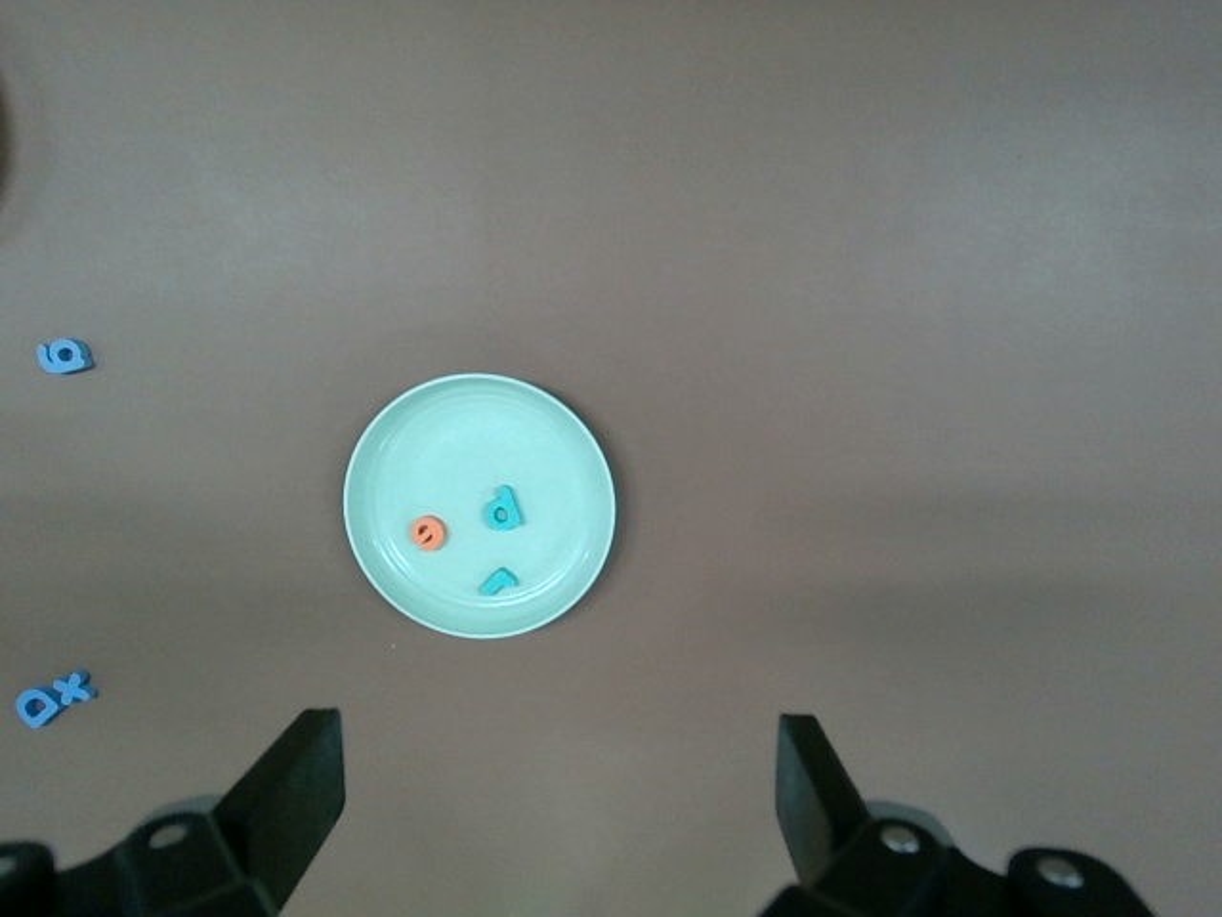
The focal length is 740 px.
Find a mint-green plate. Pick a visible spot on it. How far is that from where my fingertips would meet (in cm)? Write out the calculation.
Where the fingertips would meet: at (567, 730), depth ≈ 16.4 cm
Mint-green plate: at (461, 438), depth ≈ 55.0 cm
Forward = object depth − fingertip depth = 55.0 − 16.4 = 38.6 cm
Right of the fingertips ≈ -10.4 cm
Down from the fingertips ≈ -7.7 cm
Distance = √(forward² + right² + down²) = √(38.6² + (-10.4)² + (-7.7)²) = 40.7 cm
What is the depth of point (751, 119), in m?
0.510
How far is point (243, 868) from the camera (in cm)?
11.1
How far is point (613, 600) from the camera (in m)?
0.574
